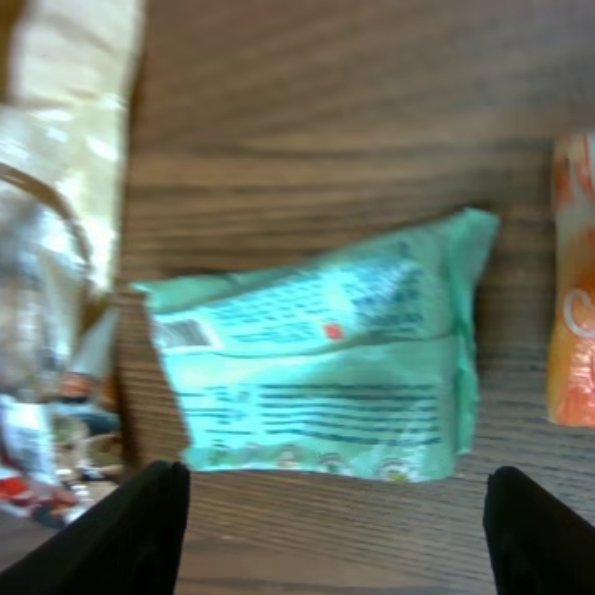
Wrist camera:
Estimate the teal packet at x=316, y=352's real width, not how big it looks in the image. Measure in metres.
Roughly 0.07 metres.
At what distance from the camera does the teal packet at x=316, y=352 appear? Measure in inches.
Roughly 6 inches.
